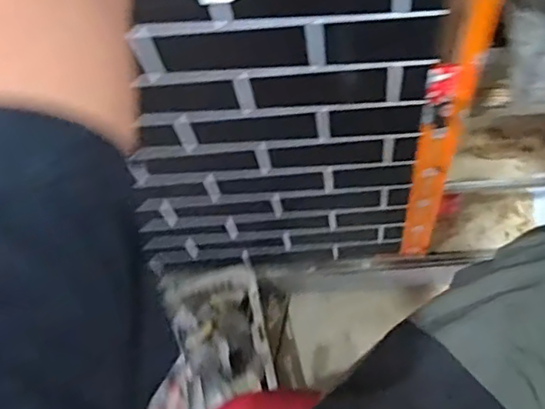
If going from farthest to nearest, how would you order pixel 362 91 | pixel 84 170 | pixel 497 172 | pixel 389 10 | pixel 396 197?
pixel 497 172, pixel 396 197, pixel 362 91, pixel 389 10, pixel 84 170

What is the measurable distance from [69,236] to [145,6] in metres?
0.364

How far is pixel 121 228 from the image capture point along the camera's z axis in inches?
7.63

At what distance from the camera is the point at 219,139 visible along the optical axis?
68.9 centimetres

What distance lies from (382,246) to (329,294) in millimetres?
178

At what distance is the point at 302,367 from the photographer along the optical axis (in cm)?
109.0

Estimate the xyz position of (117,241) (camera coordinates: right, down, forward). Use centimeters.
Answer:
(-4.5, 1.0, 19.1)

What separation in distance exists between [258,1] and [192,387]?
0.669m

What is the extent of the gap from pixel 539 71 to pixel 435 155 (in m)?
0.177

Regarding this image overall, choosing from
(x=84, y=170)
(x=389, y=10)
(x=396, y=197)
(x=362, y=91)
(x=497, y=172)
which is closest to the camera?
(x=84, y=170)

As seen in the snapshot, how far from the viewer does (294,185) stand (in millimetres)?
788

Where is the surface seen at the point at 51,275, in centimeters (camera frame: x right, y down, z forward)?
(-5.6, 1.7, 17.0)

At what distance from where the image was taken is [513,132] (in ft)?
3.777

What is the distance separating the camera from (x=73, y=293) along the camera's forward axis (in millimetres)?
171

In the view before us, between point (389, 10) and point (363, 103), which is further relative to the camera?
point (363, 103)

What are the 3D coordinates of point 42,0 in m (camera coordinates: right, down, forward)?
(-0.067, -0.061, 0.181)

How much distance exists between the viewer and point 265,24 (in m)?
0.507

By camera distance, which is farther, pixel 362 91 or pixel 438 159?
pixel 438 159

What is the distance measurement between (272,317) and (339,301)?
0.410ft

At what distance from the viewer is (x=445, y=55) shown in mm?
538

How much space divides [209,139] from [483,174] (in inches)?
26.02

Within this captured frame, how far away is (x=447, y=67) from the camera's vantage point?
0.556m

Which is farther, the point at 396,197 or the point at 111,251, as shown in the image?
the point at 396,197
